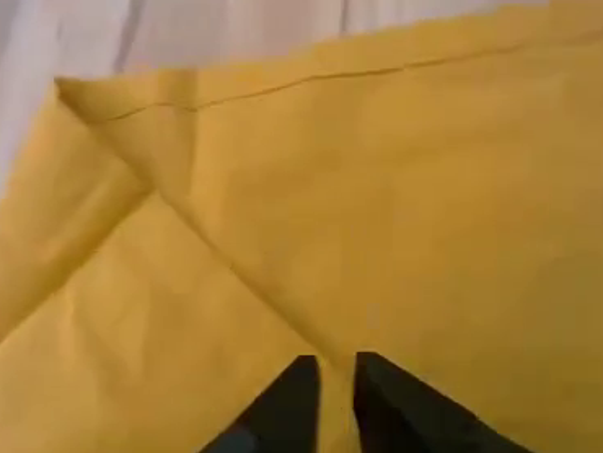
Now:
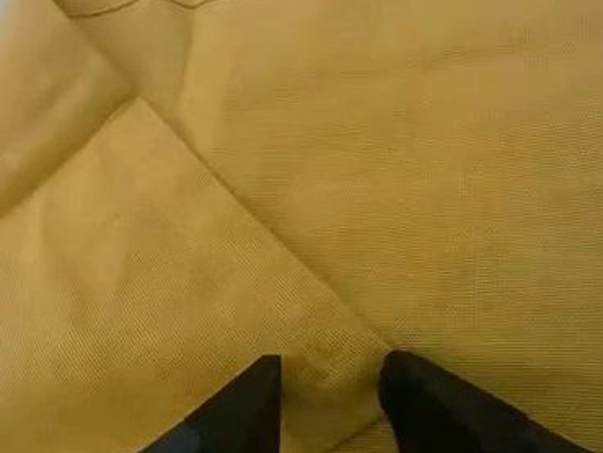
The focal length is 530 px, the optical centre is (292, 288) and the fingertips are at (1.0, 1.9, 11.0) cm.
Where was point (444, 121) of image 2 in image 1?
[414, 204]
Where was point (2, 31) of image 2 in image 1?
[33, 143]
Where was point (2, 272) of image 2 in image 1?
[43, 352]
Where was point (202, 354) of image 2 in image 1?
[217, 412]
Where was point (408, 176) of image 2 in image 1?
[385, 253]
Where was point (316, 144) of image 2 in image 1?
[306, 228]
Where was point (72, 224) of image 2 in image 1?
[100, 306]
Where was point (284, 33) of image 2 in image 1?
[274, 131]
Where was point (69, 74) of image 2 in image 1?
[91, 176]
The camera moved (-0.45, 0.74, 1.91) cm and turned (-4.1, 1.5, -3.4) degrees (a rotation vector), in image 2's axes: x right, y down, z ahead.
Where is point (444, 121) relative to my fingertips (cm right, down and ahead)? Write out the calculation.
Same point in image 1: (414, 204)
Lens distortion: small
With the camera's turn undone = (414, 204) rotated by (4.1, -1.5, 3.4) degrees = (407, 172)
Shift in y = 172 − 121 = 51 px
Pixels from centre = 172 − 288 = -116 px
Depth = (focal length × move down − pixels from centre × move ahead) ÷ shift = (530 × 0.74 − (-116) × 1.91) ÷ 51 = (392.2 − (-221.56)) ÷ 51 = 613.76 ÷ 51 = 12.0 cm
Right of the camera = (x − centre x) × depth ÷ focal length = (444 − 292) × 12.0 ÷ 530 = 3.4 cm
Down from the camera = (y − centre y) × depth ÷ focal length = (121 − 288) × 12.0 ÷ 530 = -3.8 cm
Offset = (right, down, depth) − fingertips = (3.4, -3.8, 12.0) − (1.0, 1.9, 11.0) = (2.4, -5.7, 1.0) cm
Between the fingers? no
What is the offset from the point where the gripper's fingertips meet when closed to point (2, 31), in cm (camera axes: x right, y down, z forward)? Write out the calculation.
Same point in image 1: (33, 143)
Lens distortion: small
With the camera's turn undone = (33, 143) rotated by (4.1, -1.5, 3.4) degrees = (20, 83)
Shift in y = 83 − 31 = 52 px
Pixels from centre = 83 − 288 = -205 px
Depth = (focal length × move down − pixels from centre × move ahead) ÷ shift = (530 × 0.74 − (-205) × 1.91) ÷ 52 = (392.2 − (-391.55)) ÷ 52 = 783.75 ÷ 52 = 15.1 cm
Right of the camera ≈ -8.4 cm
Down from the camera ≈ -7.4 cm
Offset = (right, down, depth) − fingertips = (-8.4, -7.4, 15.1) − (1.0, 1.9, 11.0) = (-9.4, -9.3, 4.1) cm
Between the fingers? no
